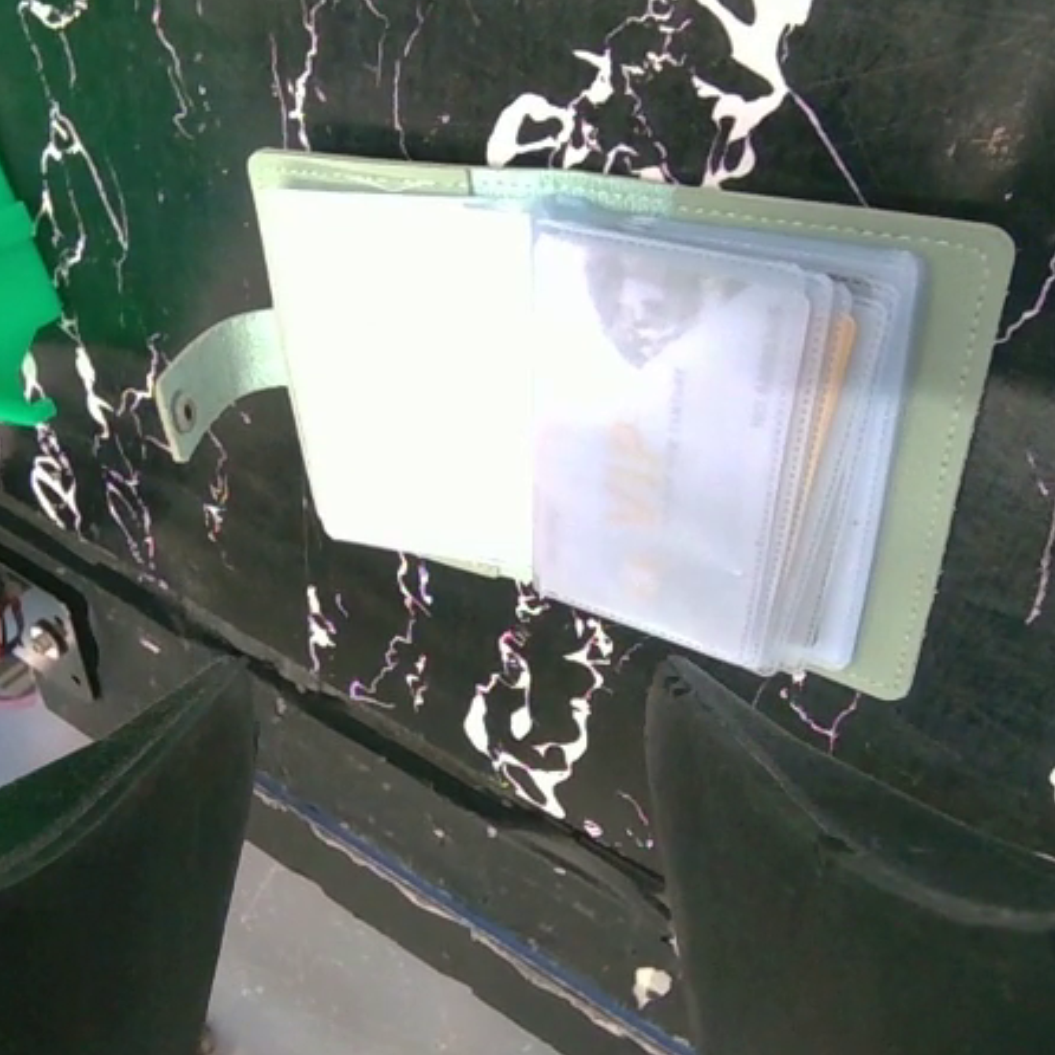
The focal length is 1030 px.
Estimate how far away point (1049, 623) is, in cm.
19.7
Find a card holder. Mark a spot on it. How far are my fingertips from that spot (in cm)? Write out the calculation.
Where the fingertips would meet: pixel (406, 662), depth ≈ 14.9 cm
Card holder: pixel (398, 334), depth ≈ 23.0 cm
Ahead = object depth − fingertip depth = 23.0 − 14.9 = 8.1 cm
Right of the fingertips ≈ -0.6 cm
Down from the fingertips ≈ -6.4 cm
Total distance = √(ahead² + right² + down²) = √(8.1² + (-0.6)² + (-6.4)²) = 10.3 cm
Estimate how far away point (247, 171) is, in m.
0.250
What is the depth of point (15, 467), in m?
0.410
